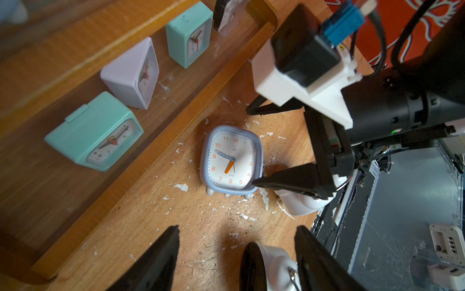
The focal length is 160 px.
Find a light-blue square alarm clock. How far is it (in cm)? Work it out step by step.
Position in the image: (97, 132)
Opposite edges: (73, 111), (119, 157)
Span in pixels = √((119 − 73)² + (157 − 111)²) = 65 px
Actual span ≈ 6.2 cm
Depth = focal length × actual span ÷ span in pixels = 160 × 6.2 ÷ 65 = 15.3 cm
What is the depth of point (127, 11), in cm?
9.3
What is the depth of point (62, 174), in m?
0.184
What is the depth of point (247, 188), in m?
0.242
